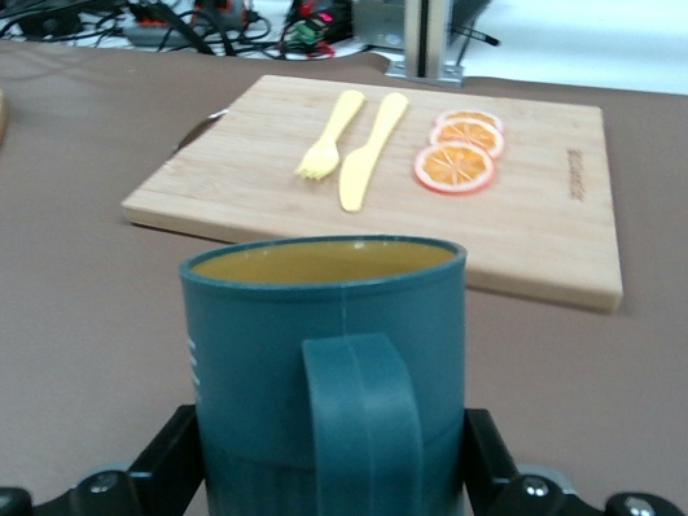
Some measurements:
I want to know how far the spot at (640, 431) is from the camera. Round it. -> 9in
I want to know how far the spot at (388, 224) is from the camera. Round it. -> 13in
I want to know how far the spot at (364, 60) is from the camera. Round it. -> 22in
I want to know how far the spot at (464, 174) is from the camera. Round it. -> 14in
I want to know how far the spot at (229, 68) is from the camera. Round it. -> 23in
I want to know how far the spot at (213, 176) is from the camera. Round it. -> 15in
